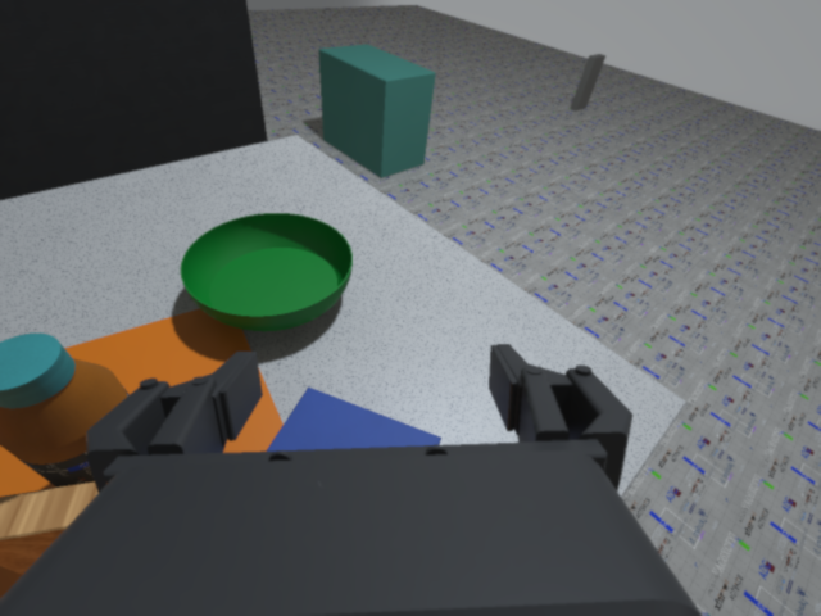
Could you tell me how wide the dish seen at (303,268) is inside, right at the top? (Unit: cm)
13.6 cm.
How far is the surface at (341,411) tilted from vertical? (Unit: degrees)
90 degrees.
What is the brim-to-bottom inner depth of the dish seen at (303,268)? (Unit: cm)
3.1 cm.
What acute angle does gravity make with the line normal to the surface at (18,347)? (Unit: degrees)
0 degrees.
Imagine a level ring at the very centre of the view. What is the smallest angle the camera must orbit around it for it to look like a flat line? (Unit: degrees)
45 degrees.
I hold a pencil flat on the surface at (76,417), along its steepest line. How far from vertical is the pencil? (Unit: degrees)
27 degrees.
